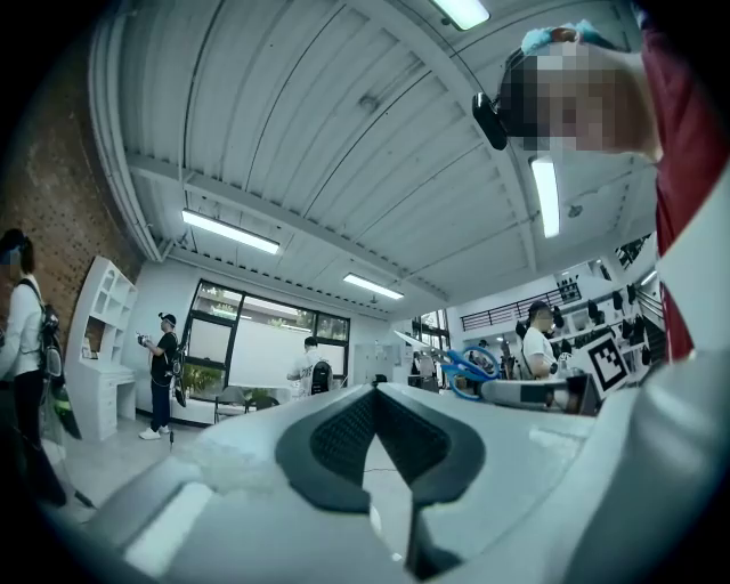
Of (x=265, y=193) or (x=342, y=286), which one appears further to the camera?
(x=342, y=286)

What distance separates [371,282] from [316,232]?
1082 millimetres

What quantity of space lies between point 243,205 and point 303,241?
3.007 ft

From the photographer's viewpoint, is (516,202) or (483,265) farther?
(483,265)

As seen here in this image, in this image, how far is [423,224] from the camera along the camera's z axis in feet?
6.288

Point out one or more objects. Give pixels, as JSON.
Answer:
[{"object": "scissors", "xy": [462, 363]}]

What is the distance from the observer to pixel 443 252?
2.392m

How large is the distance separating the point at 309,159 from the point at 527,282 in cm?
386.6

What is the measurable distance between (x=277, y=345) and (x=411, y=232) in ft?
10.516

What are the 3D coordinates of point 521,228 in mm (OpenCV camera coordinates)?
(1961, -850, 1689)

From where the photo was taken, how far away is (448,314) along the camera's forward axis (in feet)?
23.123

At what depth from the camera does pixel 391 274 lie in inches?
103.93

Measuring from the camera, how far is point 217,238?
203.7 cm

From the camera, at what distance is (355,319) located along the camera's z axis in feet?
14.519

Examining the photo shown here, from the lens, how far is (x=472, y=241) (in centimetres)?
211.2

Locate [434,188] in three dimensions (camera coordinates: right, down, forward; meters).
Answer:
(0.637, -1.042, 1.469)

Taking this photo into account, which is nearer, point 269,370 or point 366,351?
point 269,370

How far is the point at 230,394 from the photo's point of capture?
6.758 ft
